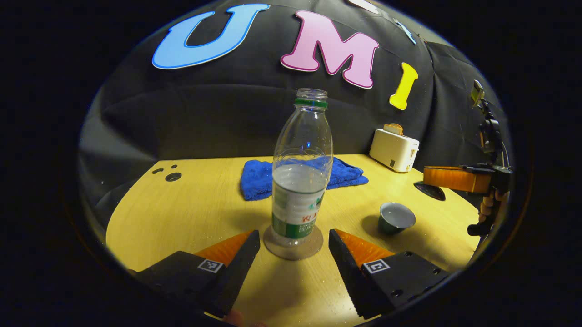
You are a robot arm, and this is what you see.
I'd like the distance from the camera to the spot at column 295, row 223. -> about 16.5 centimetres
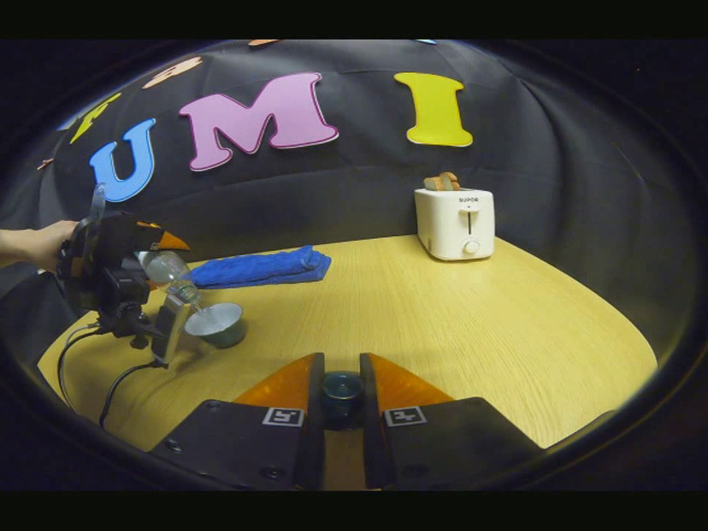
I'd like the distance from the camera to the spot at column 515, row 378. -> about 16.4 centimetres
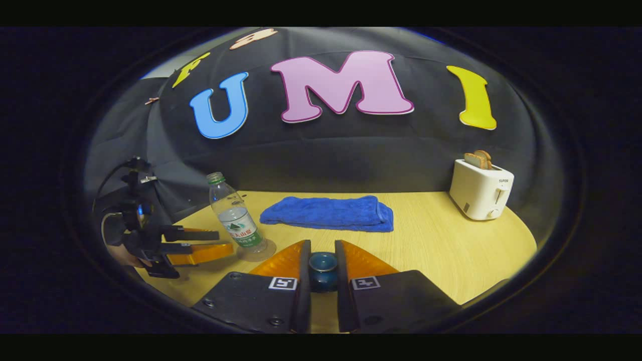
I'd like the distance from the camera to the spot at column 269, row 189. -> about 62.7 centimetres
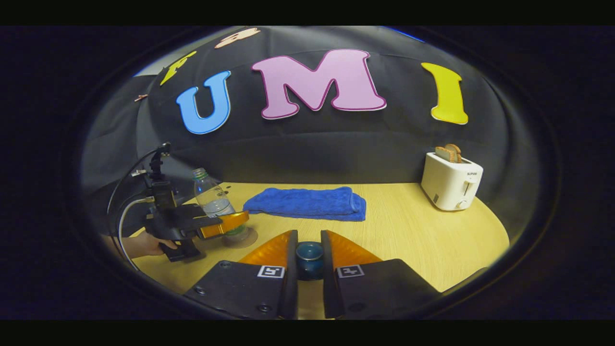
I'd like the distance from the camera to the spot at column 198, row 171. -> about 25.0 centimetres
